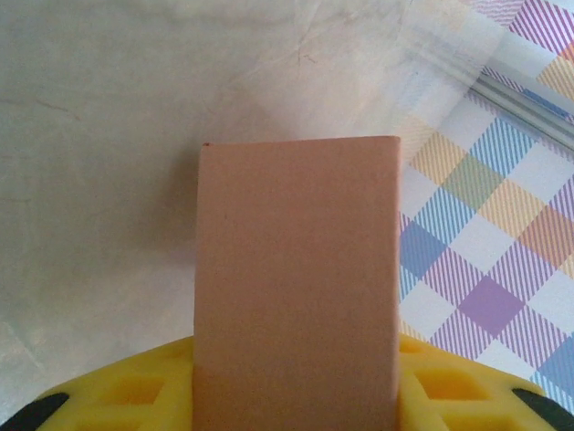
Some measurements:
From the lens, the spot at (344, 395) is about 6 cm away.
From the lens, the plaid wall at (506, 270) is about 70 cm away.
From the lens, the spot at (367, 152) is about 6 cm away.
From the lens, the spot at (80, 280) is about 8 cm away.
From the lens, the spot at (89, 389) is about 6 cm away.
